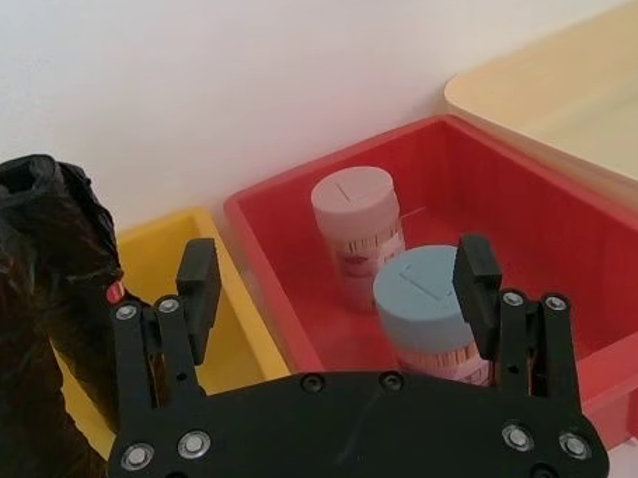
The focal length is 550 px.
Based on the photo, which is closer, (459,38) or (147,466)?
(147,466)

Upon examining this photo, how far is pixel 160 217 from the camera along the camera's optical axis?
0.385 metres

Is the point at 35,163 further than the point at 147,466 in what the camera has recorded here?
Yes

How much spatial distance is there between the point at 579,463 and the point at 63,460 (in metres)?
0.182

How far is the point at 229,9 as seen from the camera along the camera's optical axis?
353 mm

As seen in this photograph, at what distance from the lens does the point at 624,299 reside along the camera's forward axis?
291 millimetres

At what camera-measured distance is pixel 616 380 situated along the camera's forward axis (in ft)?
0.691

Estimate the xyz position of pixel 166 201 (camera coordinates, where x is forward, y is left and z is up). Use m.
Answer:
(0.382, 0.106, 0.026)

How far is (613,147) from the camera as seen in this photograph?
478 millimetres

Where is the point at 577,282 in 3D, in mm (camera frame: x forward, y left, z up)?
(326, -152, -25)

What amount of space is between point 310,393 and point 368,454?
0.059 ft

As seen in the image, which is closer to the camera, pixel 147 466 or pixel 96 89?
pixel 147 466

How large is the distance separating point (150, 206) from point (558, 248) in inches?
10.46

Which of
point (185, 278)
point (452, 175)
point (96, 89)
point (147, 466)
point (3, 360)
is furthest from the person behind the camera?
point (452, 175)

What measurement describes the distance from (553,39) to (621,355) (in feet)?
1.222

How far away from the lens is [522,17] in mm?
471

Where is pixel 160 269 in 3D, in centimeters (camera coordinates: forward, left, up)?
(39.0, 11.1, -2.1)

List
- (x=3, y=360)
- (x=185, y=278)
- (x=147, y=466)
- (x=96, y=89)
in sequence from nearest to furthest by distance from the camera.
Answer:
(x=147, y=466) < (x=185, y=278) < (x=3, y=360) < (x=96, y=89)

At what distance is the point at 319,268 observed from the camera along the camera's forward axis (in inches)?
16.11

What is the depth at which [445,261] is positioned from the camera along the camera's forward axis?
0.844ft

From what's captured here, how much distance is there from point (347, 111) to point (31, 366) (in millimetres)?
297

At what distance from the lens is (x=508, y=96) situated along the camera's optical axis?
48.3 centimetres

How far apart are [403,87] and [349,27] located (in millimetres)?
71
